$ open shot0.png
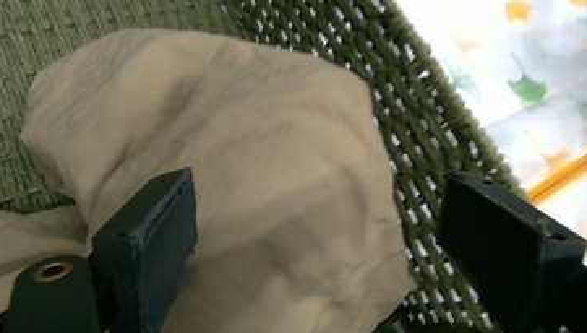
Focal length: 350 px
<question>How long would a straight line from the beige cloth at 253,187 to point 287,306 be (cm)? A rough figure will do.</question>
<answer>5</answer>
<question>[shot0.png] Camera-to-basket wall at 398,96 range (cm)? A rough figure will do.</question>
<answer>17</answer>
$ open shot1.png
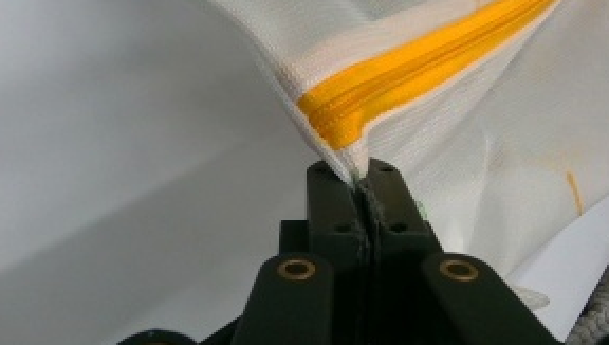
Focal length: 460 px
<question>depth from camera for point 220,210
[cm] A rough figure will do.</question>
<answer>15</answer>
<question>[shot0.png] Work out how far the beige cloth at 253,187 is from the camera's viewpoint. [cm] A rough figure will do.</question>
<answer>14</answer>
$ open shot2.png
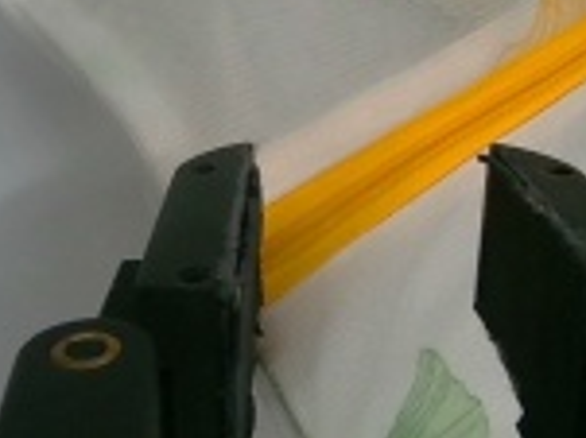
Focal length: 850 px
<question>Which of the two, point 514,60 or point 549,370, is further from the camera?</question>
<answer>point 514,60</answer>
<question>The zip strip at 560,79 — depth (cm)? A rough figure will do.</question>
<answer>22</answer>
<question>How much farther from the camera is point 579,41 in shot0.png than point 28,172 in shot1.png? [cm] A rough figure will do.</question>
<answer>31</answer>
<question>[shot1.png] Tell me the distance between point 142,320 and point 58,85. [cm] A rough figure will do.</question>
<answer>8</answer>
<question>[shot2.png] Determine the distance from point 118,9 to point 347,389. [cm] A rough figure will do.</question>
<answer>9</answer>
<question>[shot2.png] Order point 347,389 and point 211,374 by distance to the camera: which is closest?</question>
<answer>point 211,374</answer>
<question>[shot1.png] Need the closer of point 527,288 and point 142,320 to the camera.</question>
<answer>point 142,320</answer>
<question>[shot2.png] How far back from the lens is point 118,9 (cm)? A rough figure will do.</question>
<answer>18</answer>
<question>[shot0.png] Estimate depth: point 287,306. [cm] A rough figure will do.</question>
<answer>14</answer>
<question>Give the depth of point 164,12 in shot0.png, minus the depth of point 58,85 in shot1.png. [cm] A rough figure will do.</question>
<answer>10</answer>
